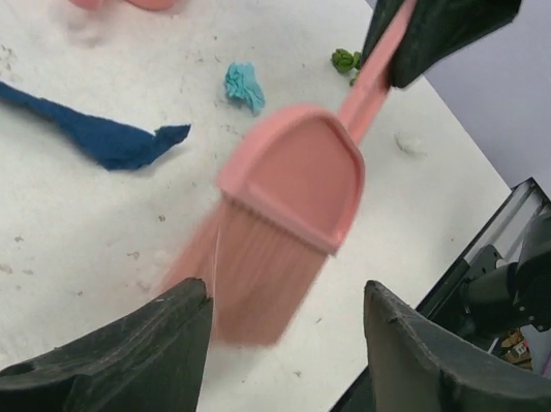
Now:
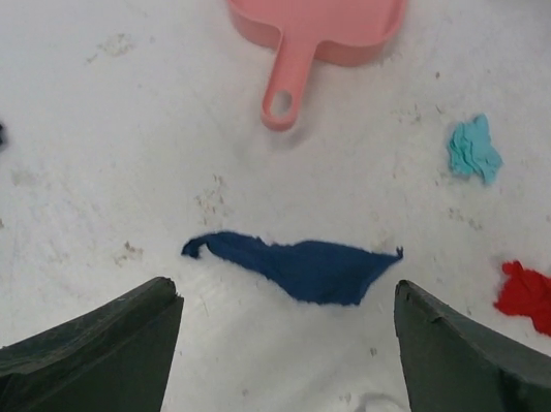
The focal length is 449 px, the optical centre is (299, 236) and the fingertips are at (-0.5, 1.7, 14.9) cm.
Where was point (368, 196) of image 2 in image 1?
[158, 100]
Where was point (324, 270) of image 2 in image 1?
[117, 143]
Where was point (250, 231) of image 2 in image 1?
[42, 96]
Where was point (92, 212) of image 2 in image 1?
out of view
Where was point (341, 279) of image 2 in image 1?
[133, 153]
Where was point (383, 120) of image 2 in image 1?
[172, 53]
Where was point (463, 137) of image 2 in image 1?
[236, 72]
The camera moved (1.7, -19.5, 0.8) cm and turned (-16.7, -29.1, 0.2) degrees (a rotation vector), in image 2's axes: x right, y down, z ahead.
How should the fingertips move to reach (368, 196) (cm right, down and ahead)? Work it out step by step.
Same point in image 1: (158, 100)
Lens distortion: small
Without the rotation = (158, 100) rotated by (16.7, 29.1, -0.2) degrees = (389, -57)
Shift in y = -57 - 196 = -253 px
Pixels from centre = -57 - 236 = -293 px
Depth = (focal length × move down - pixels from centre × move ahead) / shift = (449 × (-19.5) - (-293) × 0.8) / (-253) = (-8755.5 - (-234.4)) / (-253) = -8521.1 / (-253) = 33.7 cm
Right of the camera = (x - centre x) × depth / focal length = (368 - 299) × 33.7 / 449 = 5.2 cm
Down from the camera = (y - centre y) × depth / focal length = (196 - 236) × 33.7 / 449 = -3.0 cm
Offset = (right, down, depth) - fingertips = (5.2, -3.0, 33.7) - (-0.5, 1.7, 14.9) = (5.7, -4.7, 18.8) cm
Would the fingertips close on that exact spot? no
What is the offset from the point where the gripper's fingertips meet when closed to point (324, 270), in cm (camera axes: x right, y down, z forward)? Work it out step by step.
Same point in image 1: (117, 143)
Lens distortion: small
Without the rotation = (117, 143) rotated by (16.7, 29.1, -0.2) degrees = (349, 4)
Shift in y = 4 - 270 = -266 px
Pixels from centre = 4 - 236 = -232 px
Depth = (focal length × move down - pixels from centre × move ahead) / shift = (449 × (-19.5) - (-232) × 0.8) / (-266) = (-8755.5 - (-185.6)) / (-266) = -8569.9 / (-266) = 32.2 cm
Right of the camera = (x - centre x) × depth / focal length = (324 - 299) × 32.2 / 449 = 1.8 cm
Down from the camera = (y - centre y) × depth / focal length = (270 - 236) × 32.2 / 449 = 2.4 cm
Offset = (right, down, depth) - fingertips = (1.8, 2.4, 32.2) - (-0.5, 1.7, 14.9) = (2.3, 0.7, 17.3) cm
Would the fingertips close on that exact spot? no
